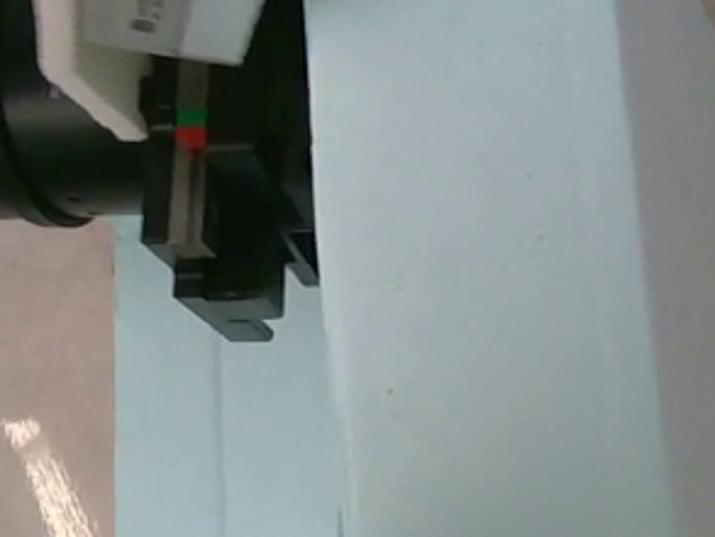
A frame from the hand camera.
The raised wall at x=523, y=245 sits 10.2 cm from the camera.
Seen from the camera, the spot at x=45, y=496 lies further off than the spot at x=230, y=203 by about 13.7 cm.
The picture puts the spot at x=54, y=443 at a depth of 30.5 cm.
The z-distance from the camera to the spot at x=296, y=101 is 15.5 cm.
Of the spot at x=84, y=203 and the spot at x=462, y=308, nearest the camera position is the spot at x=462, y=308.
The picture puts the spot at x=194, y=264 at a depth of 16.8 cm.
